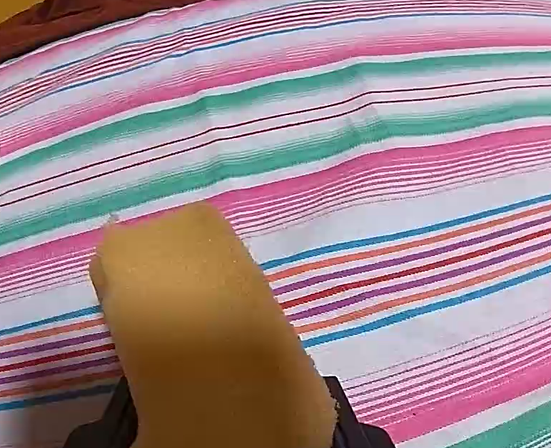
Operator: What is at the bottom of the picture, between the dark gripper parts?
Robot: A yellowish, foam-like block
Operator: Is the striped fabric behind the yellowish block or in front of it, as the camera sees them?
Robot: Behind
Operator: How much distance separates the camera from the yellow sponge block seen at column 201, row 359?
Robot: Estimated at 9.3 cm.
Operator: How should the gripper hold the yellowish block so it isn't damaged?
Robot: Grip it gently by its sides, since it looks soft and could be squashed or torn.
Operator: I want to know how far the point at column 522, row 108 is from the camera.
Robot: Its depth is about 19.8 cm.
